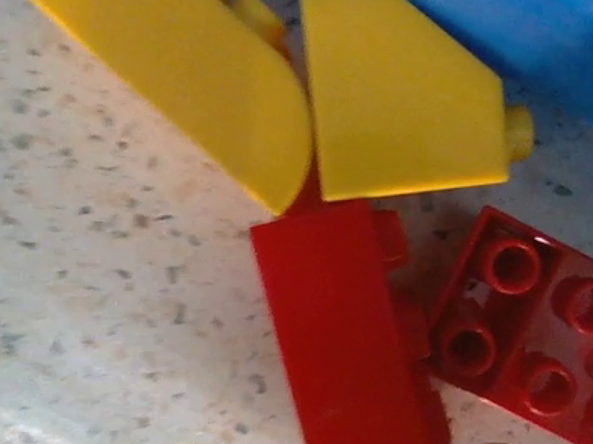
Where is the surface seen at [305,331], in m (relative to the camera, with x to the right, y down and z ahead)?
(0.001, 0.017, 0.092)

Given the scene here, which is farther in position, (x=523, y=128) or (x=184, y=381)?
(x=184, y=381)

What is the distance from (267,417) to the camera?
125 mm

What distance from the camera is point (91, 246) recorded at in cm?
12.6

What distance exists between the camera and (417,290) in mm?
122

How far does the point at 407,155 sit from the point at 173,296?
0.061 meters

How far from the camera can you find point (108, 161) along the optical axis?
12.5cm

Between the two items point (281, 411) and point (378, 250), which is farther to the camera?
point (281, 411)

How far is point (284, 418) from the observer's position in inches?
4.91

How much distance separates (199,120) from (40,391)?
0.245 feet

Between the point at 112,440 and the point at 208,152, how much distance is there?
72 millimetres

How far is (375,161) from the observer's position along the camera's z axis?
0.297ft

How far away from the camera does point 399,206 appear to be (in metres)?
0.121

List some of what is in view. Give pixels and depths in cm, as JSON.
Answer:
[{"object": "long red brick", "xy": [357, 393], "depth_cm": 9.2}]

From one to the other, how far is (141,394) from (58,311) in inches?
0.97

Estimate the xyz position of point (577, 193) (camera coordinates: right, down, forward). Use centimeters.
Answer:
(5.8, -0.6, 11.9)

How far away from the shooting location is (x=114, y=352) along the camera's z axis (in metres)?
0.127
